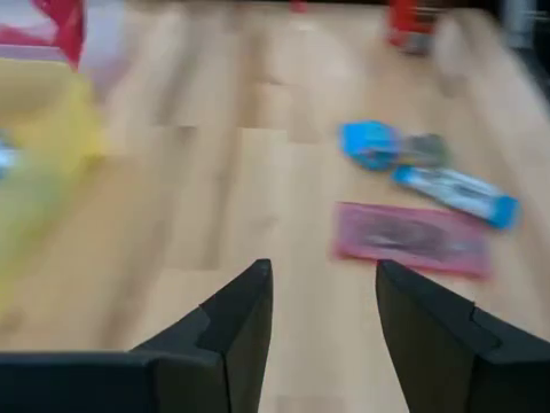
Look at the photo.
Seen from the wrist camera, the yellow bin at pixel (28, 96) is offset from the fingertips by 24.5 centimeters to the left.
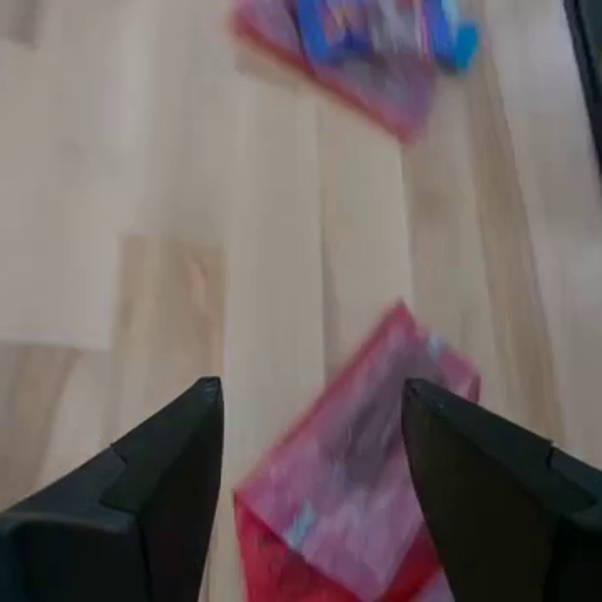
Seen from the wrist camera, the candy wrapper at pixel (330, 520) is offset from the fingertips by 1.4 centimeters to the right.
